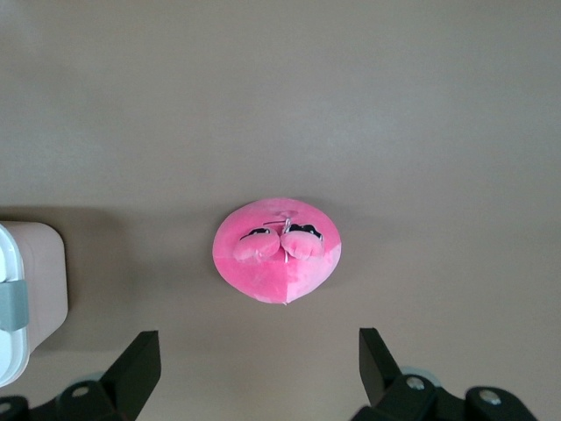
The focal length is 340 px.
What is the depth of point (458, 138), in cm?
55.3
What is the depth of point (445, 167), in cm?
55.9
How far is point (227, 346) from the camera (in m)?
0.61
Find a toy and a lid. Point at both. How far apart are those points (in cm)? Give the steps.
Toy: at (277, 246), depth ≈ 40.8 cm
Lid: at (14, 313), depth ≈ 43.9 cm
Difference across the image ≈ 35.6 cm
Depth difference = 43.9 − 40.8 = 3.1 cm
Straight-line distance = √(difference across the image² + depth difference²) = √(35.6² + 3.1²) = 35.7 cm
